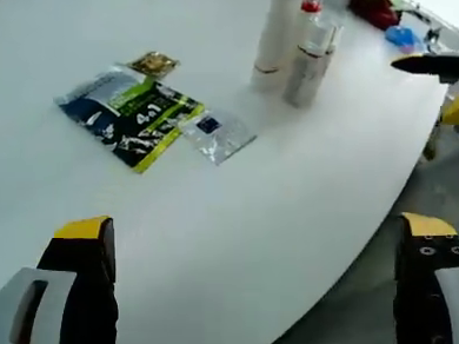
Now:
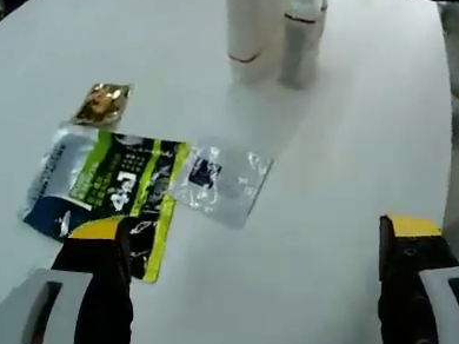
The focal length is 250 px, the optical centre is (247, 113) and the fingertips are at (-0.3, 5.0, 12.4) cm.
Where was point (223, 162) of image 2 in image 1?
[223, 123]
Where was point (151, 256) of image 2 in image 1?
[146, 157]
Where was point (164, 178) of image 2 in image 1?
[179, 118]
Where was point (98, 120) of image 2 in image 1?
[148, 71]
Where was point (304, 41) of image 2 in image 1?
[306, 70]
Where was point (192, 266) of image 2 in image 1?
[175, 175]
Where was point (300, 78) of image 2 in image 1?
[298, 99]
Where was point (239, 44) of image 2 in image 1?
[263, 58]
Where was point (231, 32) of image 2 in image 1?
[260, 48]
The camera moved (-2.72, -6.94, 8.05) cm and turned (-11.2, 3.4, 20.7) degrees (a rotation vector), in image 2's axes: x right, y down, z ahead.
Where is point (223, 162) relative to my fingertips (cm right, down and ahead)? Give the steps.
Match in image 1: (223, 123)
Lens distortion: small
Corrected for the turn = (223, 123) rotated by (11.2, -3.4, -20.7) degrees = (204, 85)
Shift in y = 85 − 162 = -77 px
Pixels from centre = 85 − 113 = -28 px
Depth = (focal length × move down − pixels from centre × move ahead) / shift = (250 × (-6.94) − (-28) × 8.05) / (-77) = (-1735 − (-225.4)) / (-77) = -1509.6 / (-77) = 19.6 cm
Right of the camera = (x − centre x) × depth / focal length = (223 − 247) × 19.6 / 250 = -1.9 cm
Down from the camera = (y − centre y) × depth / focal length = (162 − 113) × 19.6 / 250 = 3.8 cm
Offset = (right, down, depth) − fingertips = (-1.9, 3.8, 19.6) − (-0.3, 5.0, 12.4) = (-1.6, -1.2, 7.2) cm
Is that point where the fingertips would close? no
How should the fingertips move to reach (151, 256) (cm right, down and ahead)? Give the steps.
Match in image 1: (146, 157)
Lens distortion: too large to triangulate
Depth ≈ 14.8 cm
Right of the camera ≈ -6.9 cm
Down from the camera ≈ 10.2 cm
Offset = (right, down, depth) − fingertips = (-6.9, 10.2, 14.8) − (-0.3, 5.0, 12.4) = (-6.6, 5.2, 2.4) cm
Is that point where the fingertips would close? no
